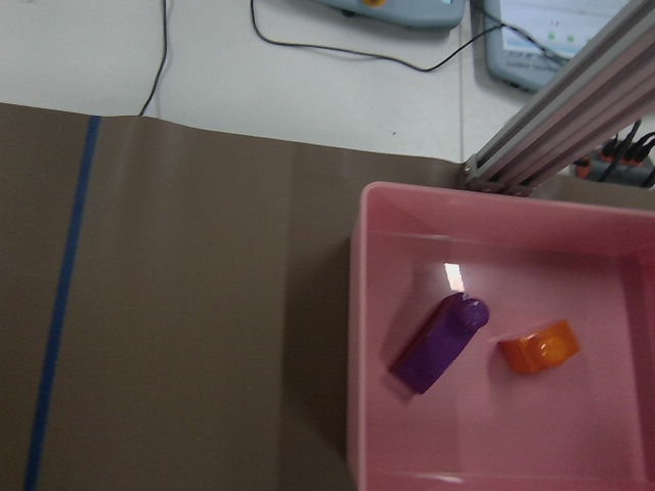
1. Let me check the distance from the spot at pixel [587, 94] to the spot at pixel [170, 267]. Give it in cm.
34.4 centimetres
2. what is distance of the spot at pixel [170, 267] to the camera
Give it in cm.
42.2 centimetres
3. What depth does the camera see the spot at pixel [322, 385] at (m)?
0.413 metres
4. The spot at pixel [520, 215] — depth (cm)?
40.3 centimetres
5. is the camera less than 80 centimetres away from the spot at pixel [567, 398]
yes
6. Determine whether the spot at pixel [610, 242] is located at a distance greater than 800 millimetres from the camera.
no
